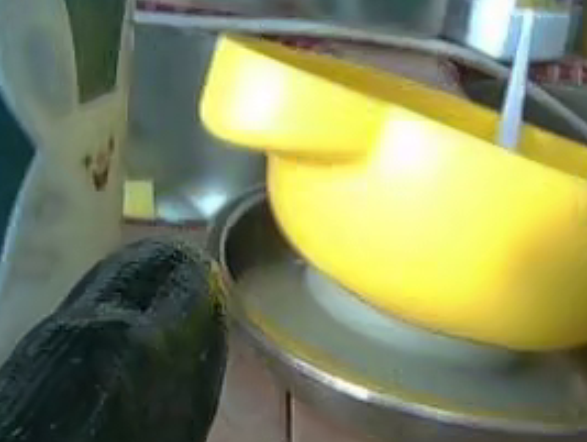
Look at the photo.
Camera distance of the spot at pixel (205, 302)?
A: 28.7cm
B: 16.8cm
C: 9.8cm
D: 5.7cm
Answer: C
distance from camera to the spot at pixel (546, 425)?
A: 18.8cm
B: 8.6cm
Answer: A
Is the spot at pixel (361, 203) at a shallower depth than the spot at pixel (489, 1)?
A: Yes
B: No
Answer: A
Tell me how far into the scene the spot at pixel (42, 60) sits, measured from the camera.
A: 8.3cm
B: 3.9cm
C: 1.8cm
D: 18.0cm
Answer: D
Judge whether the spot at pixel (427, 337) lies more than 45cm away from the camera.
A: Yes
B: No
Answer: B
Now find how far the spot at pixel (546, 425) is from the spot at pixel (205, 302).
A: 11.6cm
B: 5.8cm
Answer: A
